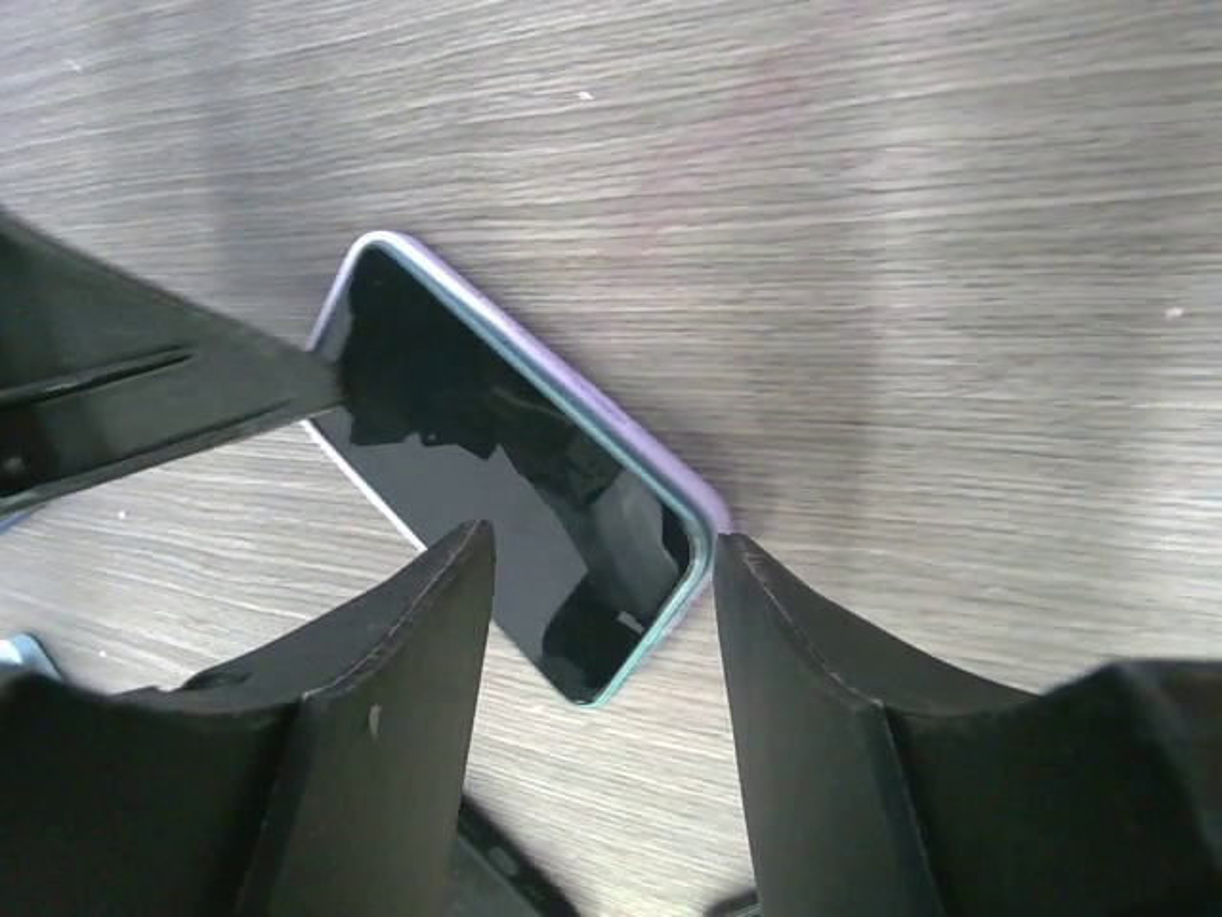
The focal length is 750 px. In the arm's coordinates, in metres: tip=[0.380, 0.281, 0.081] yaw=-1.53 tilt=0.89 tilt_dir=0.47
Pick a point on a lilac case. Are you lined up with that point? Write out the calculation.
Lilac case: pixel (676, 486)
Spot straight below the gripper: (684, 516)
Error right in the picture ≈ -0.004 m
Error up in the picture ≈ 0.007 m
Picture right, in the arm's axes = (cos(yaw), sin(yaw)) = (cos(-1.53), sin(-1.53)) = (0.041, -0.999)
Picture up, in the arm's axes = (-sin(yaw), cos(yaw)) = (0.999, 0.041)
Move = error right * picture right + error up * picture up = -0.004 * (0.041, -0.999) + 0.007 * (0.999, 0.041) = (0.007, 0.004) m
Goal = tip + move = (0.380, 0.281) + (0.007, 0.004) = (0.387, 0.285) m
Length of the move = sqrt(0.007^2 + 0.004^2) = 0.008 m
Lined up (within 0.02 m)? 0.008 < 0.02, so yes
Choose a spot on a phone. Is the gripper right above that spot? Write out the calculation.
Phone: pixel (464, 421)
Spot straight below the gripper: (684, 516)
Error right in the picture ≈ -0.069 m
Error up in the picture ≈ 0.022 m
Picture right, in the arm's axes = (cos(yaw), sin(yaw)) = (cos(-1.53), sin(-1.53)) = (0.041, -0.999)
Picture up, in the arm's axes = (-sin(yaw), cos(yaw)) = (0.999, 0.041)
Move = error right * picture right + error up * picture up = -0.069 * (0.041, -0.999) + 0.022 * (0.999, 0.041) = (0.019, 0.070) m
Goal = tip + move = (0.380, 0.281) + (0.019, 0.070) = (0.399, 0.351) m
Length of the move = sqrt(0.019^2 + 0.070^2) = 0.073 m
Lined up (within 0.02 m)? 0.073 >= 0.02, so no
